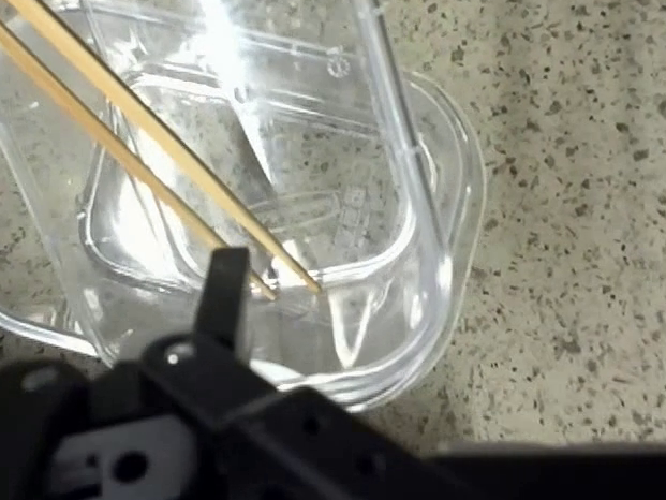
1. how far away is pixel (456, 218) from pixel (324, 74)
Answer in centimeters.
Around 8.9 centimeters.
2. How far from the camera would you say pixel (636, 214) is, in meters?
0.348 meters from the camera.
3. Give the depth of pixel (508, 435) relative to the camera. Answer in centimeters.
Approximately 35.9 centimeters.
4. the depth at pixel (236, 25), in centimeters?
Close to 35.7 centimeters.
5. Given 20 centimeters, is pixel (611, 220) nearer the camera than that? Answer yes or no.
No
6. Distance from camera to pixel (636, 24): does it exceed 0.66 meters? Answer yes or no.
No
